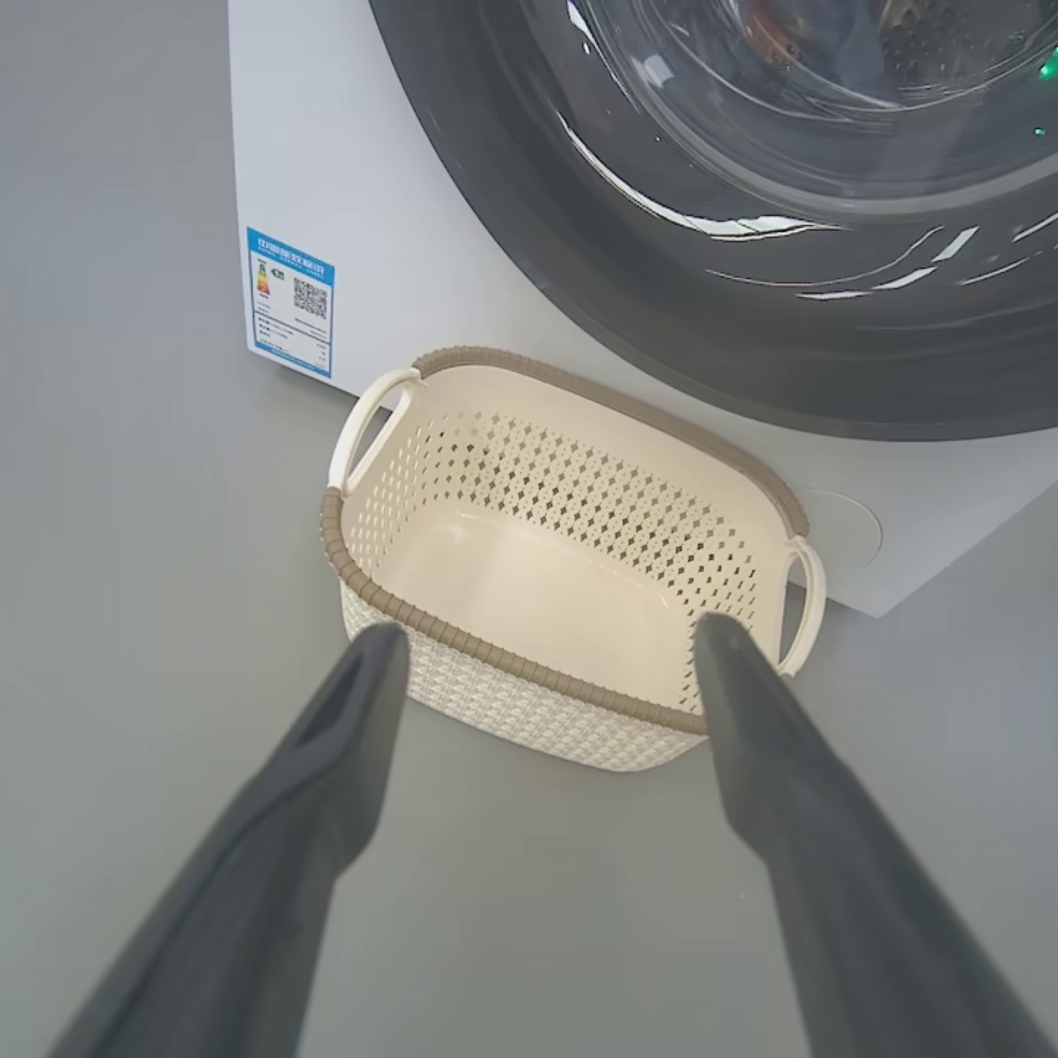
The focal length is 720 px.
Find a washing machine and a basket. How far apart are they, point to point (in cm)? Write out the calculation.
Washing machine: pixel (901, 229), depth ≈ 35.5 cm
Basket: pixel (548, 523), depth ≈ 54.6 cm
Difference in the image plane ≈ 23.5 cm
Depth difference = 54.6 − 35.5 = 19.1 cm
Total distance = √(difference in the image plane² + depth difference²) = √(23.5² + 19.1²) = 30.3 cm
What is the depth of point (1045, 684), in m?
0.636
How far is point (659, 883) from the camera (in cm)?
42.7
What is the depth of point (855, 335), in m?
0.376
